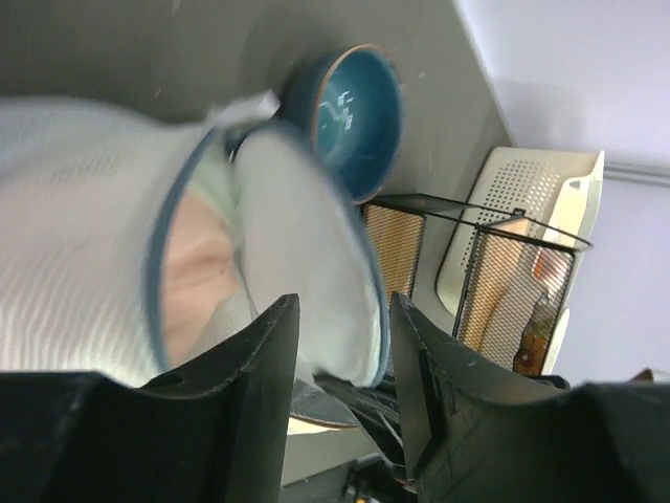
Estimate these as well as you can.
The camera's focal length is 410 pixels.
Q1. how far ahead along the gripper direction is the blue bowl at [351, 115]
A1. 0.299 m

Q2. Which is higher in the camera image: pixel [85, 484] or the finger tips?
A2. the finger tips

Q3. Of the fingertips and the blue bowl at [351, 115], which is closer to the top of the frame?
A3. the blue bowl at [351, 115]

